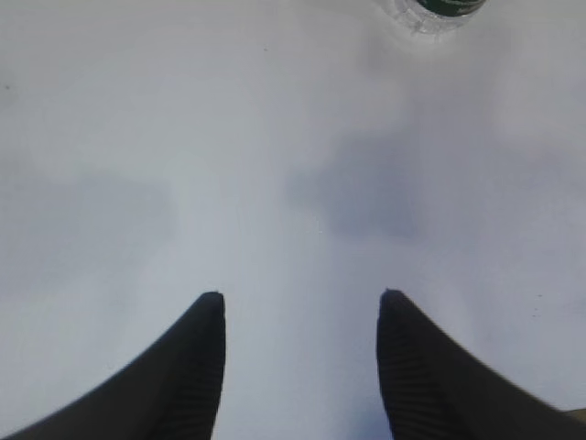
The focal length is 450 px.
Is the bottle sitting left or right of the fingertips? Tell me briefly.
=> Going by the photo, right.
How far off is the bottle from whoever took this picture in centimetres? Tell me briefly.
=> About 29 centimetres.
